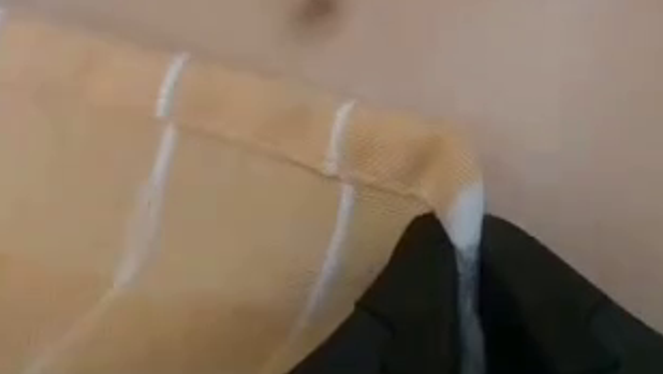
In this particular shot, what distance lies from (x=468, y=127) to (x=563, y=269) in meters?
0.029

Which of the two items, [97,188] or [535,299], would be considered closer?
[535,299]

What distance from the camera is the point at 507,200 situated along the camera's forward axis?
0.102 meters

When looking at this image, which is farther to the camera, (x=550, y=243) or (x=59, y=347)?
(x=59, y=347)

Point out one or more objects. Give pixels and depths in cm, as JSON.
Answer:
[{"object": "orange towel", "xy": [22, 231], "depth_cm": 13.1}]

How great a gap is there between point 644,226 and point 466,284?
3.1 cm

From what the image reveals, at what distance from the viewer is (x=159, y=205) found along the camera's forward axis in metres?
0.123

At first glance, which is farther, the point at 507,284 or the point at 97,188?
the point at 97,188

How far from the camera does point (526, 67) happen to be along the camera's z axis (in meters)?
0.104

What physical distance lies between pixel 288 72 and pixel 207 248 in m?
0.034

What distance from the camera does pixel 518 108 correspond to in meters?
0.103

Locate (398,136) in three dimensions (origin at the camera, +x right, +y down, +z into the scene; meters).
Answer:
(0.011, -0.008, 0.108)

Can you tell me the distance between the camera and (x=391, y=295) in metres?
0.079

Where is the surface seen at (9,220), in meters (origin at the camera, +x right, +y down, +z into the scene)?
(-0.058, 0.006, 0.131)

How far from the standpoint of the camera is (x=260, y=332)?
0.119m

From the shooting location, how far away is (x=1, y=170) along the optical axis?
0.428ft

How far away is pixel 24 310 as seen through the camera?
12.9 cm

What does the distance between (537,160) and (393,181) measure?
0.076 feet
